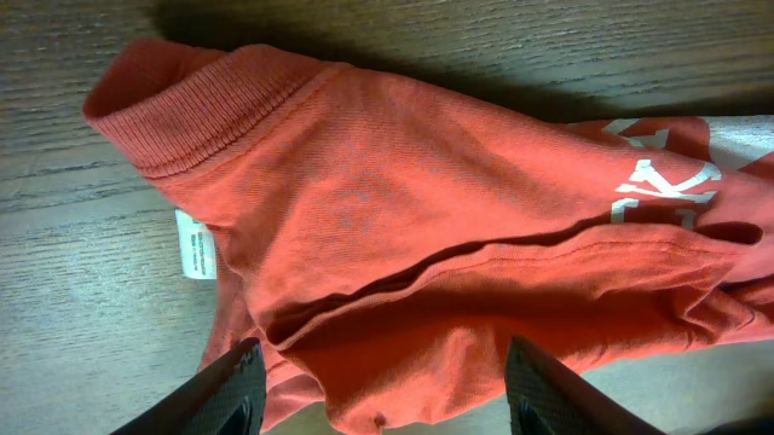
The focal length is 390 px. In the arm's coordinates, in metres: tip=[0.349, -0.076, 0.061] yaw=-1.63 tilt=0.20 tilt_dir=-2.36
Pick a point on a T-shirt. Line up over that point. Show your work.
T-shirt: at (437, 225)
Going straight down, the gripper lands at: (363, 230)
Gap right in the picture ≈ 0.028 m
Gap up in the picture ≈ -0.003 m
Picture right, in the arm's axes = (cos(yaw), sin(yaw)) = (cos(-1.63), sin(-1.63)) = (-0.059, -0.998)
Picture up, in the arm's axes = (-sin(yaw), cos(yaw)) = (0.998, -0.059)
Move = gap right × picture right + gap up × picture up = 0.028 × (-0.059, -0.998) + (-0.003) × (0.998, -0.059) = (-0.005, -0.028) m
New position = tip + move = (0.349, -0.076) + (-0.005, -0.028) = (0.344, -0.104) m
Distance to move = √((-0.005)² + (-0.028)²) = 0.028 m
Lined up before moving (within 0.02 m)? 0.028 ≥ 0.02, so no
